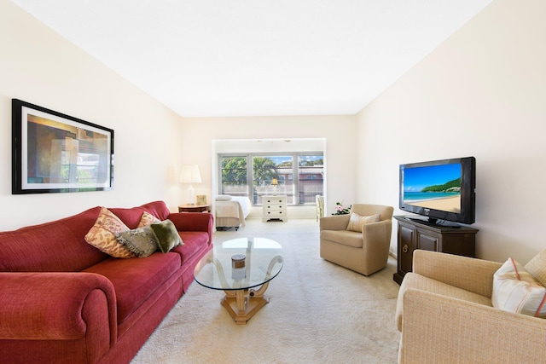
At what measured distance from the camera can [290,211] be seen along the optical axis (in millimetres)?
6367

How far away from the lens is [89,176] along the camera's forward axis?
228 centimetres

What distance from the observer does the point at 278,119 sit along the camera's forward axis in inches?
175

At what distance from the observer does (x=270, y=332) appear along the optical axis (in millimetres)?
1630

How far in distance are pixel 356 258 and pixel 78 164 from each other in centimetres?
324

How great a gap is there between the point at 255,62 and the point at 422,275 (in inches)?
102

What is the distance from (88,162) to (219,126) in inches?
100

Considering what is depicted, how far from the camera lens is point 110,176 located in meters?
2.57

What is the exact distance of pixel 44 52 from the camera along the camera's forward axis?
1.83m

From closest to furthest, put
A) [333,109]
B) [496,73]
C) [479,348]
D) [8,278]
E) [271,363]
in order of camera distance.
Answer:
[479,348]
[8,278]
[271,363]
[496,73]
[333,109]

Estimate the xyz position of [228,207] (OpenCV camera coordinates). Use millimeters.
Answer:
(-1012, 578, 4770)

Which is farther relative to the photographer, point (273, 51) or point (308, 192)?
point (308, 192)

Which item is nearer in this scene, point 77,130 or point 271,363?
point 271,363

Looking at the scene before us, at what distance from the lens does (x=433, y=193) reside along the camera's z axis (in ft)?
6.70

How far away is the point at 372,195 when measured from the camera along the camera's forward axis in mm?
3771

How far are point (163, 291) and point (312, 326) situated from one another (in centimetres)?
126

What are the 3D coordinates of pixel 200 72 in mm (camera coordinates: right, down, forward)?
(-916, -1371, 2650)

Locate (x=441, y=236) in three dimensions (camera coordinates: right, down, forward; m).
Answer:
(1.40, 0.45, 1.75)

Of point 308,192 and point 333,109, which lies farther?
point 308,192

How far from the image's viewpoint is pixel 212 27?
74.2 inches

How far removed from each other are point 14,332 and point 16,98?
171 centimetres

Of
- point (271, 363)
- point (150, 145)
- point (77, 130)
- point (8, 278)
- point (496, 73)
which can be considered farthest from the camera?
point (150, 145)

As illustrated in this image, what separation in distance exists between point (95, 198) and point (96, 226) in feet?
2.36
